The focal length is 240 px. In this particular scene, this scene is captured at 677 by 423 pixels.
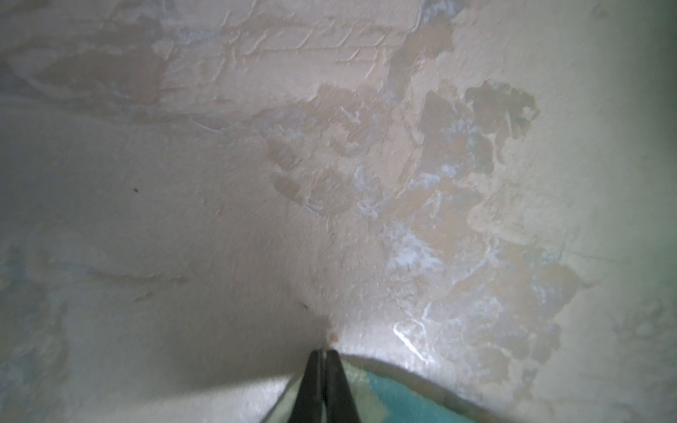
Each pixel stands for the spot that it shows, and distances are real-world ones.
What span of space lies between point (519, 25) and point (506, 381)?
0.519ft

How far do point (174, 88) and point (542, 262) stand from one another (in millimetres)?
179

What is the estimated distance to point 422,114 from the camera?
10.5 centimetres

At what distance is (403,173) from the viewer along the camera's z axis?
104 mm

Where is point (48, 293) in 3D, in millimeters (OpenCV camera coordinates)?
(-101, 31, 86)

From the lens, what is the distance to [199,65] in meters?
0.091

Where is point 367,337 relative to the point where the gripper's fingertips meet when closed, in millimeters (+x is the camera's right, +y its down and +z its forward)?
(19, 4, 10)

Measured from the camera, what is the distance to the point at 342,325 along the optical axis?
10.2 cm

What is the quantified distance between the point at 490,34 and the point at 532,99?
0.035 meters

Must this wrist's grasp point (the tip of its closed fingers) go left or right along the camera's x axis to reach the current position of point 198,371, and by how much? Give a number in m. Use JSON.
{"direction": "left", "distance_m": 0.050}

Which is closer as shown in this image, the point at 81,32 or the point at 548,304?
the point at 81,32

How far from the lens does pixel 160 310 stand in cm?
9.2

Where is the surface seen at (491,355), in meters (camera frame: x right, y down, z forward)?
(0.080, 0.068, 0.113)

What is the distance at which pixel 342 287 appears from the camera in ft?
0.333

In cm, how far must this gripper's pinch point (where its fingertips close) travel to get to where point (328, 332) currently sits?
0.8

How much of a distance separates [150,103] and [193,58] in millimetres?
23

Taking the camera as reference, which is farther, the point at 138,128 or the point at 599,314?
the point at 599,314

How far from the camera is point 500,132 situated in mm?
110

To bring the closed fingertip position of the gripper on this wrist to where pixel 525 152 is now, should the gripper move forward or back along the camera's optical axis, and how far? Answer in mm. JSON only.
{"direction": "forward", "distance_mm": 18}

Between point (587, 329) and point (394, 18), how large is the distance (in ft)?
0.560

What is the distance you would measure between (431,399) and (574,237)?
0.335 ft

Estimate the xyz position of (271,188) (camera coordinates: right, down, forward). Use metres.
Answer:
(-0.022, -0.006, 0.096)

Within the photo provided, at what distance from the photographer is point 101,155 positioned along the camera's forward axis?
8.8cm

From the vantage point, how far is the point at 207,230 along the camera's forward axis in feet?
0.306

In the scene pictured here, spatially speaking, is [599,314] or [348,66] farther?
[599,314]
